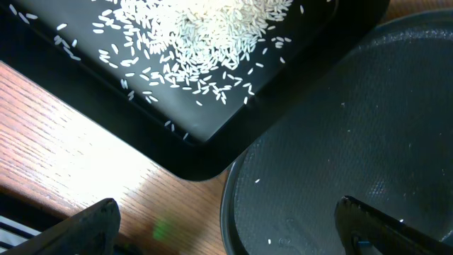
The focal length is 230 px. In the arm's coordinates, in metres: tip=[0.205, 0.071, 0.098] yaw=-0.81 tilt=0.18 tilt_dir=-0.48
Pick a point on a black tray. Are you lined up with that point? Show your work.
Black tray: pixel (224, 127)
Spot straight below the gripper: (206, 118)
Gap right in the picture ≈ 0.015 m
Gap up in the picture ≈ -0.009 m
Picture right, in the arm's axes = (cos(yaw), sin(yaw)) = (cos(-0.81), sin(-0.81)) = (0.689, -0.724)
Picture up, in the arm's axes = (-sin(yaw), cos(yaw)) = (0.724, 0.689)
Move = gap right × picture right + gap up × picture up = 0.015 × (0.689, -0.724) + (-0.009) × (0.724, 0.689) = (0.004, -0.017) m
Target = tip + move = (0.205, 0.071) + (0.004, -0.017) = (0.209, 0.054) m
Distance to move = √(0.004² + (-0.017)²) = 0.017 m
Lined up (within 0.02 m)? 0.017 < 0.02, so yes
